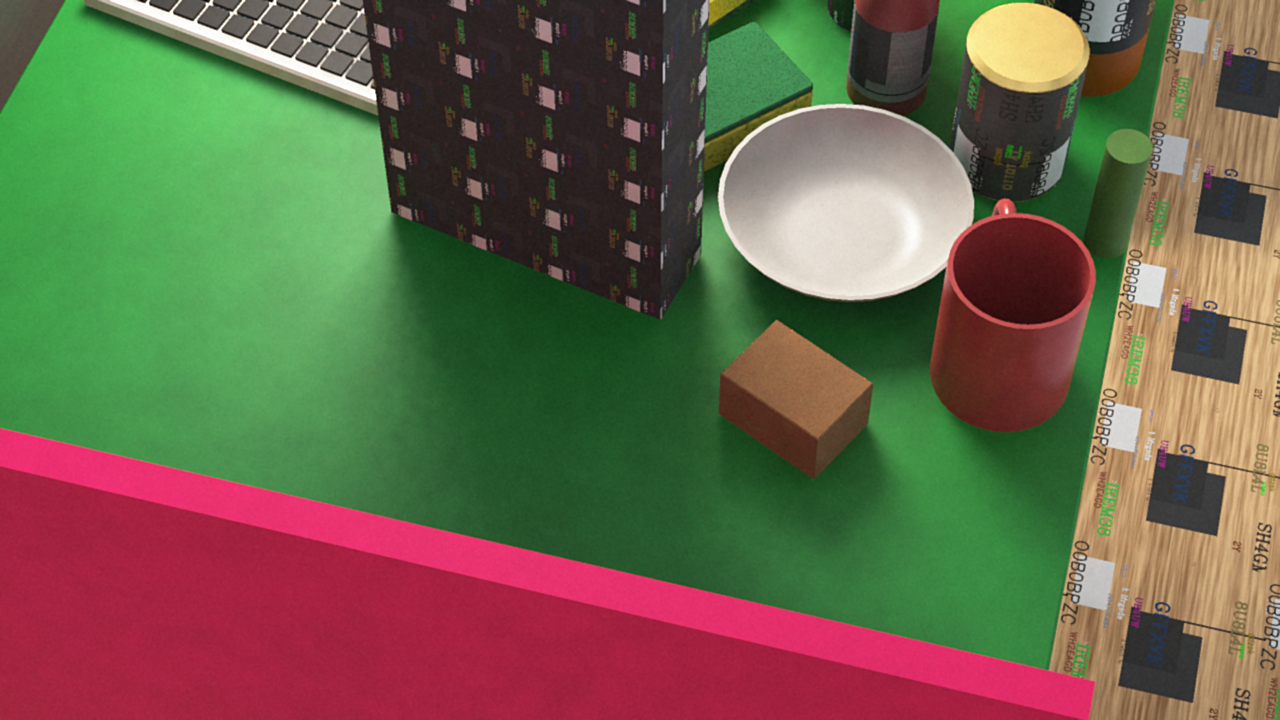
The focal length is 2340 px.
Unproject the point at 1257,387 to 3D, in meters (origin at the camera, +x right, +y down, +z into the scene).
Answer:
(0.592, 0.026, 2.248)

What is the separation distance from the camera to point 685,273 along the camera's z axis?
1441 mm

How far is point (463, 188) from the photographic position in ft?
4.662

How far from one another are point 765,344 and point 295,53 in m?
0.397

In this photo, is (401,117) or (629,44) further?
(401,117)

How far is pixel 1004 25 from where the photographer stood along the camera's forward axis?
4.669 ft

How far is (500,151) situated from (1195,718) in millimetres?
974

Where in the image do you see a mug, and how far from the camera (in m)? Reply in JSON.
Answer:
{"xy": [1016, 289], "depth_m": 1.398}

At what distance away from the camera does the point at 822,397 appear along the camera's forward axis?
4.408ft

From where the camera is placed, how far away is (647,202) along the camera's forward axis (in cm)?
134.5

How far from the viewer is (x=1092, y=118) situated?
1.526m

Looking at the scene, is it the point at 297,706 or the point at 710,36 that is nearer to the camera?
the point at 297,706

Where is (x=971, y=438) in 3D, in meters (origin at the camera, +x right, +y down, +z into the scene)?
(0.195, 0.046, 1.377)

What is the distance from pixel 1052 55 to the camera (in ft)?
4.621

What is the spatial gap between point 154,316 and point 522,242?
0.752 ft

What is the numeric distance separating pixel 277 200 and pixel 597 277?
219 millimetres

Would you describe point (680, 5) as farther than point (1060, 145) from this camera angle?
No

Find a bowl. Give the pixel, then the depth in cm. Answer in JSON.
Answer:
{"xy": [845, 202], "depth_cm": 147.9}

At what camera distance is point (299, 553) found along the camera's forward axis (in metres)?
1.090
